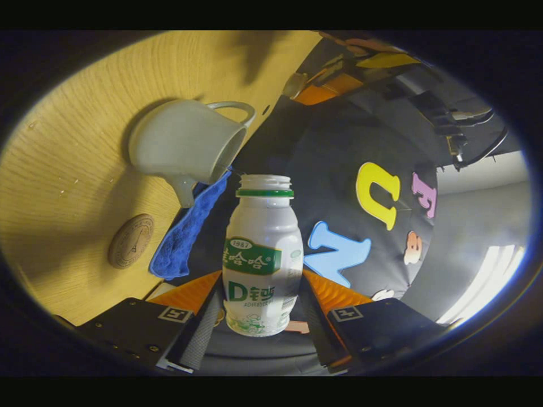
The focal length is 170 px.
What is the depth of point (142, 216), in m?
0.173
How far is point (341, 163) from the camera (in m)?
0.497
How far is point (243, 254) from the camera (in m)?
0.105
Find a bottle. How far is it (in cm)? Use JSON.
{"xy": [263, 254], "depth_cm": 10.1}
